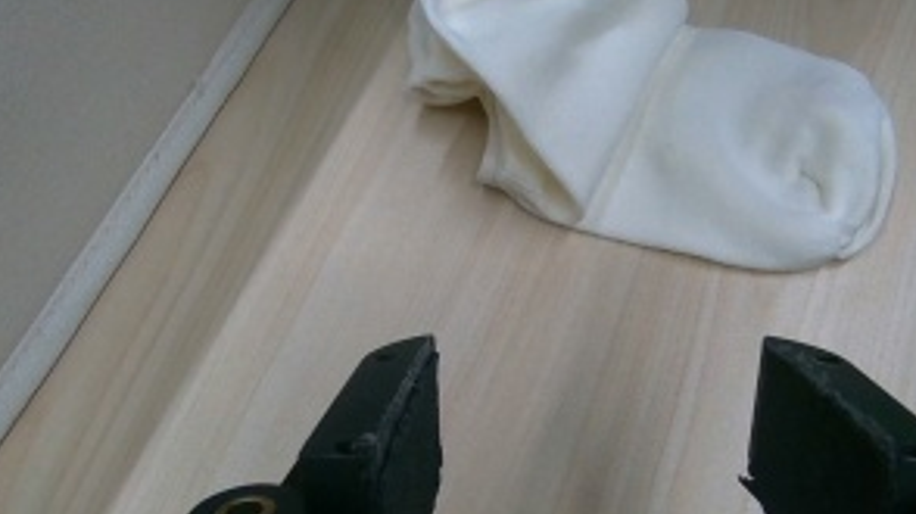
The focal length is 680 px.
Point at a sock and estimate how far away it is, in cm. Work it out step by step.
Location: (690, 123)
Edge pixels: (409, 52), (895, 161)
Span in the image = √((895 - 409)² + (161 - 52)²) = 498 px
True span ≈ 15.2 cm
Depth = focal length · true span / span in the image = 680 · 15.2 / 498 = 20.8 cm
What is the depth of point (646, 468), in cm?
17.3
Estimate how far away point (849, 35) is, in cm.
22.2
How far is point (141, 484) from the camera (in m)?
0.169
